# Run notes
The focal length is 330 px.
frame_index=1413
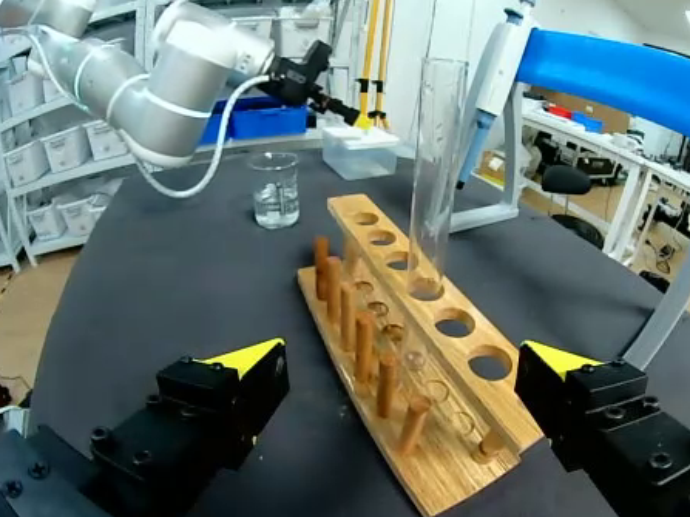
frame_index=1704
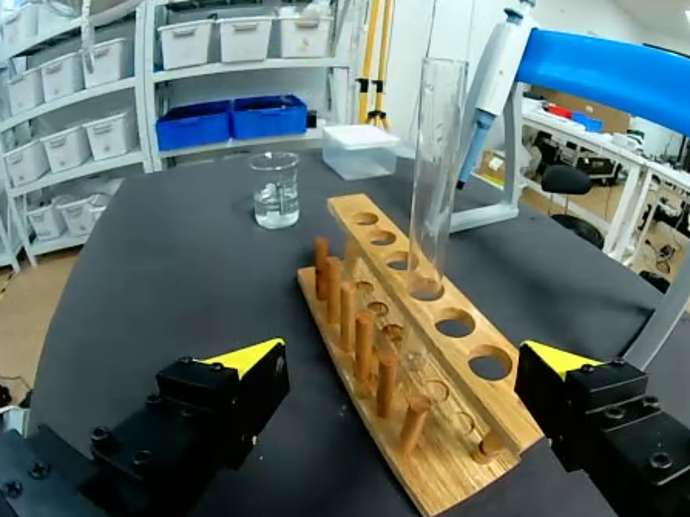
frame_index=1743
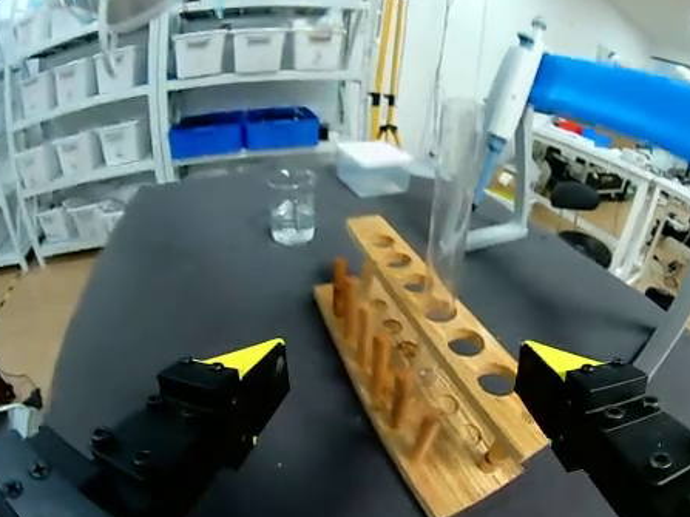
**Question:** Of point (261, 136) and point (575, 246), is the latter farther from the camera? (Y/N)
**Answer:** N

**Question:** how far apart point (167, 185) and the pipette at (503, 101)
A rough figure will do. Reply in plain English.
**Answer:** Taking depth into account, point (167, 185) and the pipette at (503, 101) are 65 centimeters apart.

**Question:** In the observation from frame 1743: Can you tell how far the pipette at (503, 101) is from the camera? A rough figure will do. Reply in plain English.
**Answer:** The pipette at (503, 101) has a depth from the camera of 27 centimeters.

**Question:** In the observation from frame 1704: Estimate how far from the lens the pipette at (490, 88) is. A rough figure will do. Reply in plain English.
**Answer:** The distance from the camera to the pipette at (490, 88) comes out to 26 centimeters.

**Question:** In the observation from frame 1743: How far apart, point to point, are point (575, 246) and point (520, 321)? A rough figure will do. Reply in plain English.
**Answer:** Measured in 3D, the distance from point (575, 246) to point (520, 321) is 125 centimeters.

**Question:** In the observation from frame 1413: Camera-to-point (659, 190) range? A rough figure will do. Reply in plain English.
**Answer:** The depth of point (659, 190) is 143 centimeters.

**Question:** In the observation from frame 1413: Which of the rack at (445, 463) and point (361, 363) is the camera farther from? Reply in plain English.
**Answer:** Of the rack at (445, 463) and point (361, 363), the one farther from the camera is point (361, 363).

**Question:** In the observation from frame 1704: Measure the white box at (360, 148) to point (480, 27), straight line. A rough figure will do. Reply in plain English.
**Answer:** In the real scene, the white box at (360, 148) and point (480, 27) are separated by 271 centimeters, point to point.

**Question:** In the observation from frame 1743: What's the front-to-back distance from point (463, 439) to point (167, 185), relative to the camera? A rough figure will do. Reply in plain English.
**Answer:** From the viewpoint, point (167, 185) is farther than point (463, 439) by approximately 43 centimeters.

